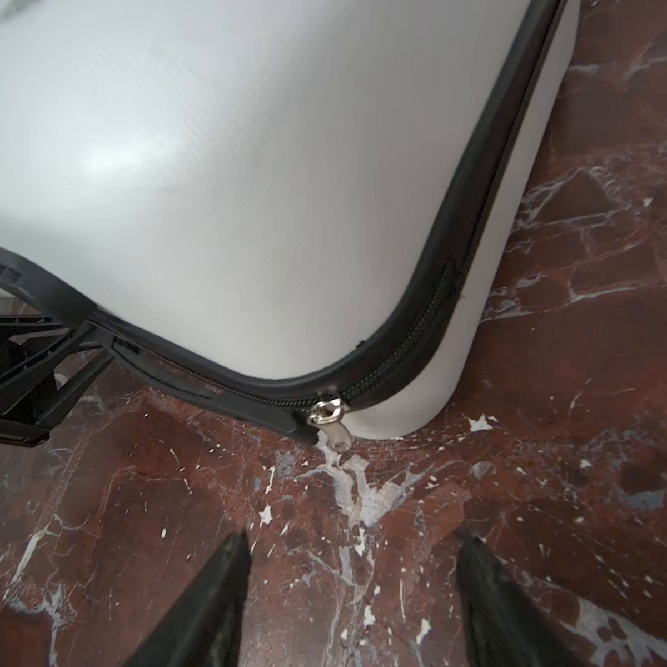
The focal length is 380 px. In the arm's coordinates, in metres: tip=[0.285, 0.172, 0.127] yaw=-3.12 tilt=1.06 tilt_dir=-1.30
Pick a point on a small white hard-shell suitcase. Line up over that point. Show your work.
Small white hard-shell suitcase: at (236, 182)
Going straight down, the gripper lands at: (440, 562)
Offset right in the image ≈ 0.002 m
Offset up in the image ≈ 0.061 m
Image right, in the arm's axes = (cos(yaw), sin(yaw)) = (cos(-3.12), sin(-3.12)) = (-1.000, -0.022)
Image up, in the arm's axes = (-sin(yaw), cos(yaw)) = (0.022, -1.000)
Move = offset right × image right + offset up × image up = 0.002 × (-1.000, -0.022) + 0.061 × (0.022, -1.000) = (-0.001, -0.061) m
Target = tip + move = (0.285, 0.172) + (-0.001, -0.061) = (0.284, 0.111) m
Distance to move = √((-0.001)² + (-0.061)²) = 0.061 m
Lined up before moving (within 0.02 m)? 0.061 ≥ 0.02, so no
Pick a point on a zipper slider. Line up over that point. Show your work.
Zipper slider: at (325, 413)
Going straight down, the gripper lands at: (440, 562)
Offset right in the image ≈ -0.015 m
Offset up in the image ≈ 0.042 m
Image right, in the arm's axes = (cos(yaw), sin(yaw)) = (cos(-3.12), sin(-3.12)) = (-1.000, -0.022)
Image up, in the arm's axes = (-sin(yaw), cos(yaw)) = (0.022, -1.000)
Move = offset right × image right + offset up × image up = -0.015 × (-1.000, -0.022) + 0.042 × (0.022, -1.000) = (0.016, -0.042) m
Target = tip + move = (0.285, 0.172) + (0.016, -0.042) = (0.301, 0.130) m
Distance to move = √(0.016² + (-0.042)²) = 0.045 m
Lined up before moving (within 0.02 m)? 0.045 ≥ 0.02, so no
